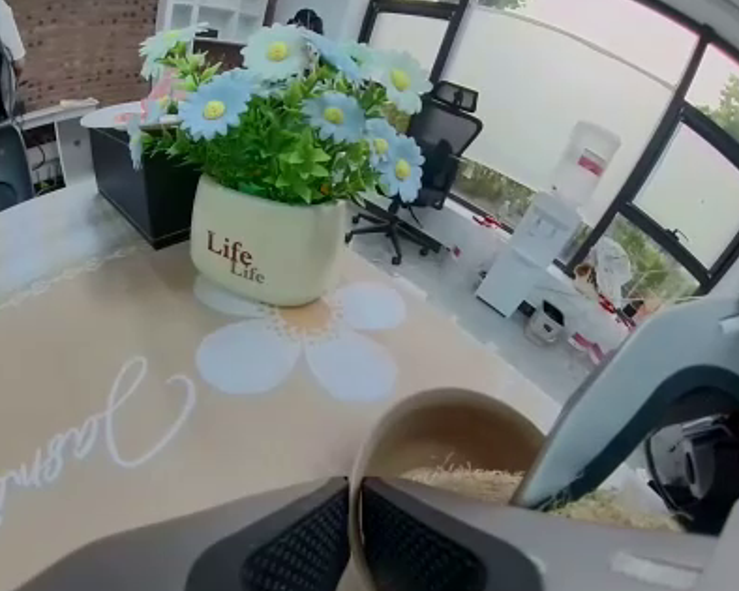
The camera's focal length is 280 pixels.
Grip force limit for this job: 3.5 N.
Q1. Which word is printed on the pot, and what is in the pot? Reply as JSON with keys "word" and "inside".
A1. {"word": "Life", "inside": "flowers"}

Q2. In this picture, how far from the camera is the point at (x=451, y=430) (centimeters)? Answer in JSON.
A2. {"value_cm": 13.5}

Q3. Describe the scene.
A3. A pot of blue and white daisy-like flowers stands on a table with a tan, flower-patterned cover, beside a dark box. Gripper fingers reach in from the bottom edge, near a round tan object. Behind the table is a bright room with large windows, a black office chair, a white water dispenser and a brick wall.

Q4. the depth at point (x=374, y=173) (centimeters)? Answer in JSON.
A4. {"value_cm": 15.8}

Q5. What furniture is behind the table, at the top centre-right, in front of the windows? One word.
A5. Chair

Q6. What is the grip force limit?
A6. The grip force limit is 3.5 N.

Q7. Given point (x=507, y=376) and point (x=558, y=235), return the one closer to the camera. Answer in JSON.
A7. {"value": "point (x=507, y=376)"}

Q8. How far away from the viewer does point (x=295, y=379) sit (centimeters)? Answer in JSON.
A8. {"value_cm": 16.5}

